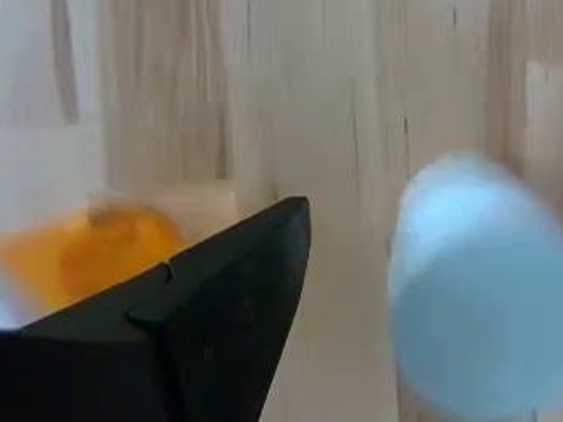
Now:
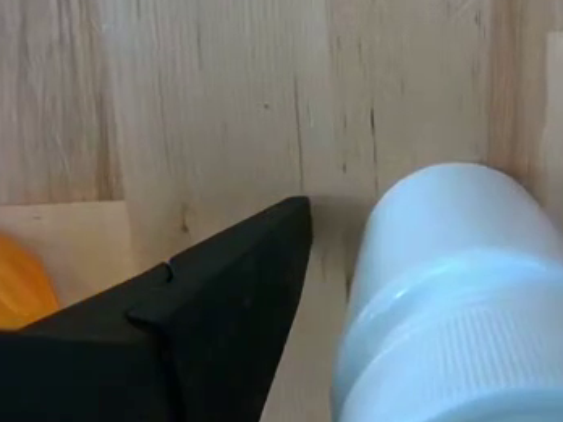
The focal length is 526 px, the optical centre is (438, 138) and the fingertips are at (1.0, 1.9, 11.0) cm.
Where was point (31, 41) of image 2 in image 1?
[179, 78]
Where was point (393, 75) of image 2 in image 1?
[420, 92]
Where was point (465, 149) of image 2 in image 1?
[470, 142]
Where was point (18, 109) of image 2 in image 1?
[168, 123]
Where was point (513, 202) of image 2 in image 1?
[504, 186]
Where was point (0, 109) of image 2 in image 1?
[156, 123]
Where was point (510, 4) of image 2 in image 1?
[500, 37]
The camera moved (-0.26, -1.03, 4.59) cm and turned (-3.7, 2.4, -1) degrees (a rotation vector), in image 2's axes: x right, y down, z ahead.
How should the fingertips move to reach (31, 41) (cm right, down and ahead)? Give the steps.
In image 1: (179, 78)
Lens distortion: small
Without the rotation = (179, 78) rotated by (3.7, -2.4, 1) degrees = (150, 37)
Shift in x = 150 − 31 = 119 px
Pixels from centre = 150 − 438 = -288 px
Depth = (focal length × move right − pixels from centre × move ahead) ÷ shift = (526 × (-0.26) − (-288) × 4.59) ÷ 119 = (-136.76 − (-1321.92)) ÷ 119 = 1185.16 ÷ 119 = 10.0 cm
Right of the camera = (x − centre x) × depth ÷ focal length = (31 − 438) × 10.0 ÷ 526 = -7.7 cm
Down from the camera = (y − centre y) × depth ÷ focal length = (41 − 138) × 10.0 ÷ 526 = -1.8 cm
Offset = (right, down, depth) − fingertips = (-7.7, -1.8, 10.0) − (1.0, 1.9, 11.0) = (-8.7, -3.7, -1.0) cm
Between the fingers? no
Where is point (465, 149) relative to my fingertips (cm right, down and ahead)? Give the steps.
In image 1: (470, 142)
Lens distortion: small
Without the rotation = (470, 142) rotated by (3.7, -2.4, 1) degrees = (448, 108)
Shift in y = 108 − 149 = -41 px
Pixels from centre = 108 − 138 = -30 px
Depth = (focal length × move down − pixels from centre × move ahead) ÷ shift = (526 × (-1.03) − (-30) × 4.59) ÷ (-41) = (-541.78 − (-137.7)) ÷ (-41) = -404.08 ÷ (-41) = 9.9 cm
Right of the camera = (x − centre x) × depth ÷ focal length = (465 − 438) × 9.9 ÷ 526 = 0.5 cm
Down from the camera = (y − centre y) × depth ÷ focal length = (149 − 138) × 9.9 ÷ 526 = 0.2 cm
Offset = (right, down, depth) − fingertips = (0.5, 0.2, 9.9) − (1.0, 1.9, 11.0) = (-0.5, -1.7, -1.1) cm
Between the fingers? no
